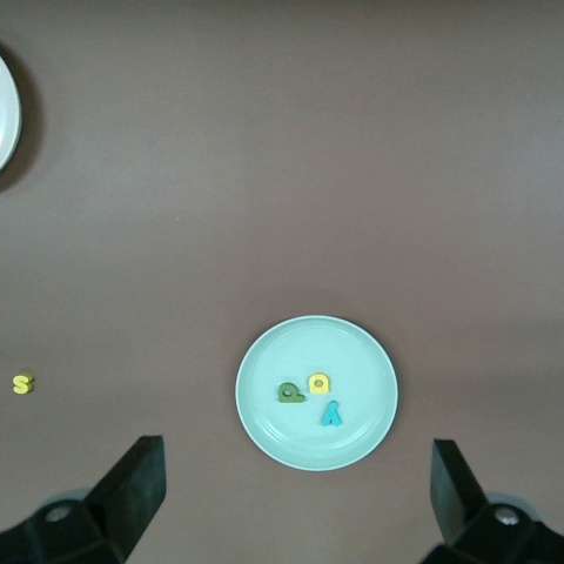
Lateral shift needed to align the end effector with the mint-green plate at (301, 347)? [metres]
left by 0.024 metres
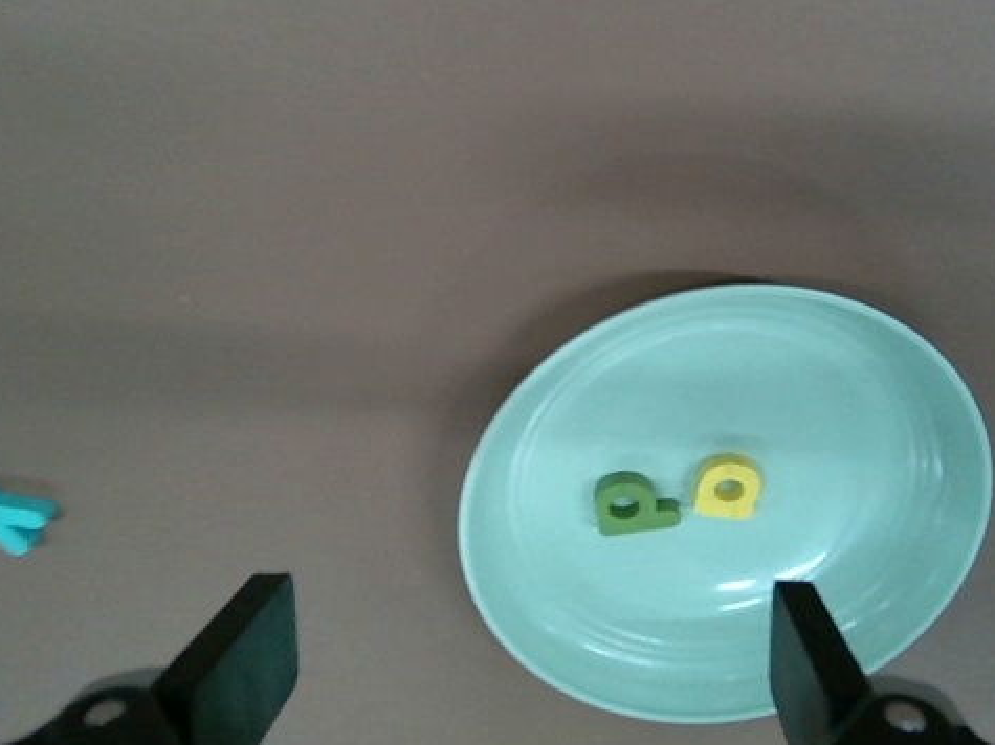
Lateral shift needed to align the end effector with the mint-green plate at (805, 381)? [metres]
right by 0.091 metres
